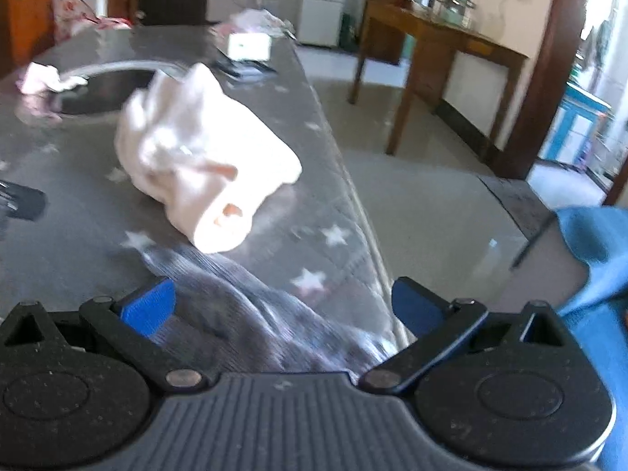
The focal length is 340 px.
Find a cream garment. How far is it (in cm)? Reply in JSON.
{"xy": [190, 146], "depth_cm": 24.3}
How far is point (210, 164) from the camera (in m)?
0.235
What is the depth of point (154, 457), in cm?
3.5
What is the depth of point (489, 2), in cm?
170.3
